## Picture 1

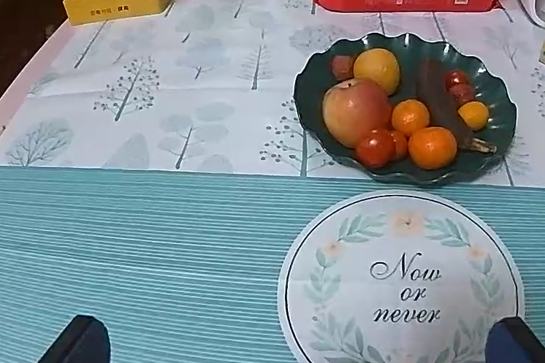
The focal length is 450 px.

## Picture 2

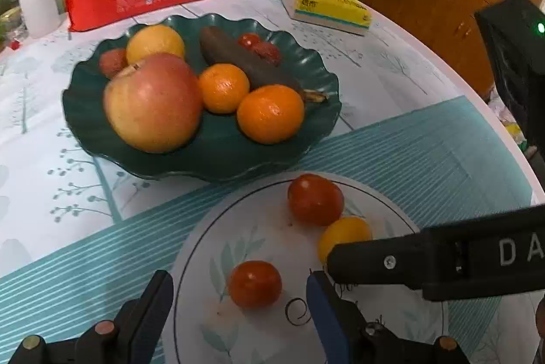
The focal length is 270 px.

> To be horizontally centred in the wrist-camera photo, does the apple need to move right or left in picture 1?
Left.
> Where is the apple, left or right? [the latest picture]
Left.
